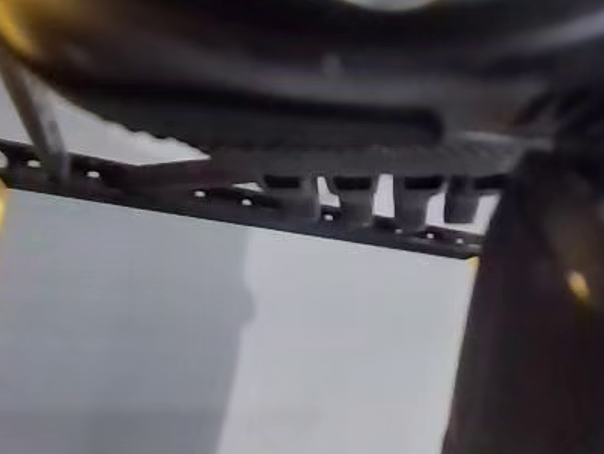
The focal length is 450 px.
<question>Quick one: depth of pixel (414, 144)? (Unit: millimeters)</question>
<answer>I'd say 60 mm.</answer>
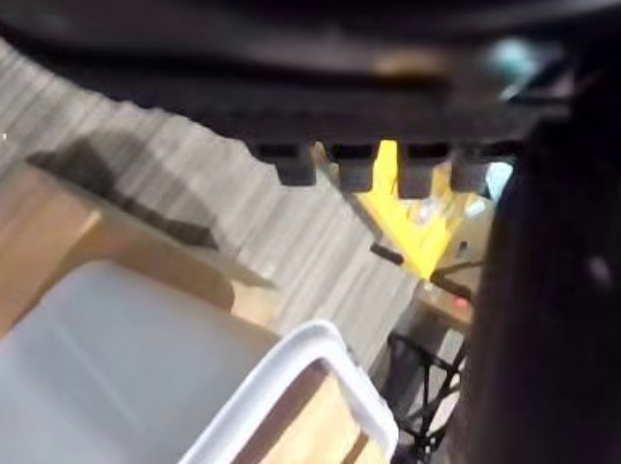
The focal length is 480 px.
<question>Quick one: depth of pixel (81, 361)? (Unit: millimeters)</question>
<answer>I'd say 494 mm.</answer>
